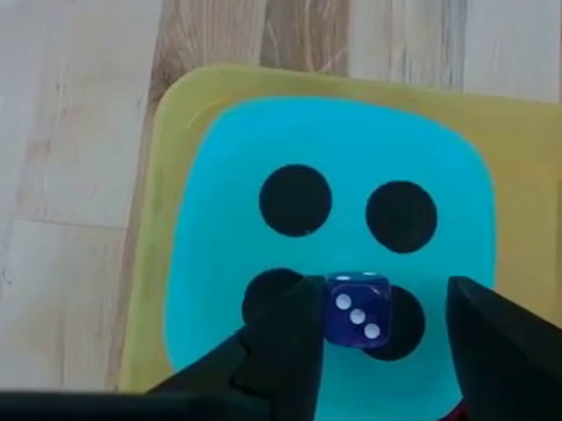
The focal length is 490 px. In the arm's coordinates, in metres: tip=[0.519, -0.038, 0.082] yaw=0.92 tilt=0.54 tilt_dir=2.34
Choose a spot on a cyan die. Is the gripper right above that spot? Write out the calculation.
Cyan die: pixel (327, 246)
Spot straight below the gripper: (389, 293)
Gap right in the picture ≈ -0.013 m
Gap up in the picture ≈ 0.011 m
Picture right, in the arm's axes = (cos(yaw), sin(yaw)) = (cos(0.92), sin(0.92)) = (0.606, 0.796)
Picture up, in the arm's axes = (-sin(yaw), cos(yaw)) = (-0.796, 0.606)
Move = gap right * picture right + gap up * picture up = -0.013 * (0.606, 0.796) + 0.011 * (-0.796, 0.606) = (-0.017, -0.004) m
Goal = tip + move = (0.519, -0.038) + (-0.017, -0.004) = (0.502, -0.042) m
Distance to move = sqrt((-0.017)^2 + (-0.004)^2) = 0.017 m
Lined up (within 0.02 m)? 0.017 < 0.02, so yes
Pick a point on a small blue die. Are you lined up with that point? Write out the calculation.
Small blue die: pixel (355, 312)
Spot straight below the gripper: (389, 293)
Gap right in the picture ≈ -0.008 m
Gap up in the picture ≈ -0.004 m
Picture right, in the arm's axes = (cos(yaw), sin(yaw)) = (cos(0.92), sin(0.92)) = (0.606, 0.796)
Picture up, in the arm's axes = (-sin(yaw), cos(yaw)) = (-0.796, 0.606)
Move = gap right * picture right + gap up * picture up = -0.008 * (0.606, 0.796) + (-0.004) * (-0.796, 0.606) = (-0.002, -0.009) m
Goal = tip + move = (0.519, -0.038) + (-0.002, -0.009) = (0.517, -0.047) m
Distance to move = sqrt((-0.002)^2 + (-0.009)^2) = 0.009 m
Lined up (within 0.02 m)? 0.009 < 0.02, so yes
